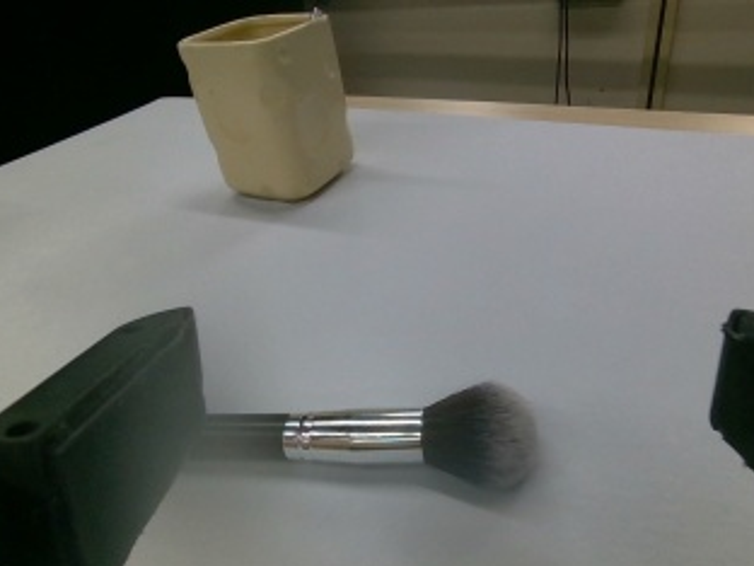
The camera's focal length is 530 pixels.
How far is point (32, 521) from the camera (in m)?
0.056
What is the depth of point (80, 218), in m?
0.398
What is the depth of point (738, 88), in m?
1.260
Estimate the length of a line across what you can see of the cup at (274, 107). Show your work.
Physical span ≈ 9.3 cm
Edge pixels: (207, 125), (341, 91)
Apparent span = sqrt((341 - 207)^2 + (125 - 91)^2) = 138 px
